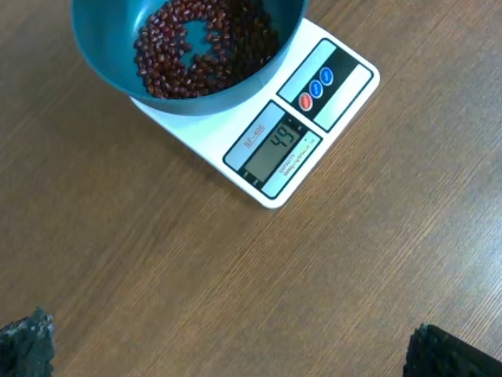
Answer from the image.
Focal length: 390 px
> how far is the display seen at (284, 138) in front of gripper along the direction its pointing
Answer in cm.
24.3 centimetres
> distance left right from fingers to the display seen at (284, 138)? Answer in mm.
Right: 40 millimetres
